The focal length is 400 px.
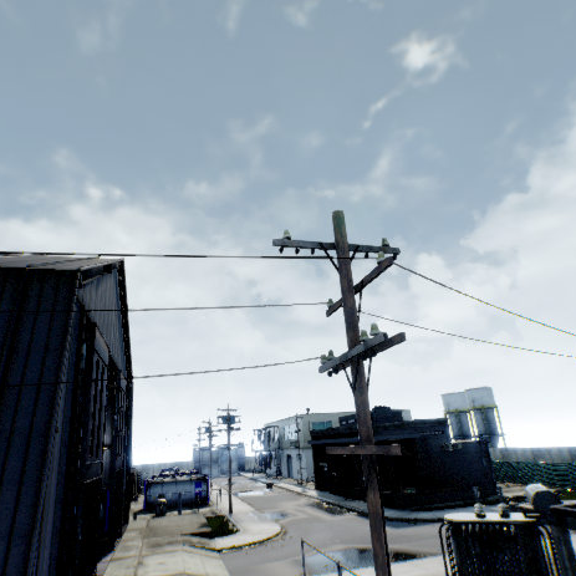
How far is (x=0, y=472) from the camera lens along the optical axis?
28.8ft

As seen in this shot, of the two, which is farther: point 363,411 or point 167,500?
point 167,500

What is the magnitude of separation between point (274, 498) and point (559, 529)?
39687 mm

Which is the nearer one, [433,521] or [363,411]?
[363,411]

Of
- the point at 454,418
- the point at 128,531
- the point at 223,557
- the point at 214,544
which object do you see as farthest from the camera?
the point at 454,418

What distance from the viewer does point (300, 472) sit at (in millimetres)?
56083

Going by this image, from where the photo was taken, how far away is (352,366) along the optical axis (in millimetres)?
6039

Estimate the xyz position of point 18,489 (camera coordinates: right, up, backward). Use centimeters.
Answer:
(-625, -471, -868)

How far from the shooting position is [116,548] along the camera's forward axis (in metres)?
22.2

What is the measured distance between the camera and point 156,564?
18579 millimetres

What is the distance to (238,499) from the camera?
44.0m

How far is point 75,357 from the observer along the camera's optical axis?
13419 mm

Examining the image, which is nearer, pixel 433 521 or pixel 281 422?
pixel 433 521

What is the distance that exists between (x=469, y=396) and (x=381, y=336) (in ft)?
229

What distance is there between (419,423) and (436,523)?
10661mm

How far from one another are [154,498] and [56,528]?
3383 cm

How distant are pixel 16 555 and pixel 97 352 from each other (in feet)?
30.6

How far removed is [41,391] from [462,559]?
14.2m

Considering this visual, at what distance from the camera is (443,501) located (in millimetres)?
33676

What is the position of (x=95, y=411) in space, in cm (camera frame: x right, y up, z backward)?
(-824, -534, -1638)

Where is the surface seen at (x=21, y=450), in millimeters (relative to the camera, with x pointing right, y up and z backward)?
(-6449, -3990, -9150)

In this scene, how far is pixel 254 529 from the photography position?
27628 millimetres

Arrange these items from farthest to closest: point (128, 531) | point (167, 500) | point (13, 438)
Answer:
1. point (167, 500)
2. point (128, 531)
3. point (13, 438)
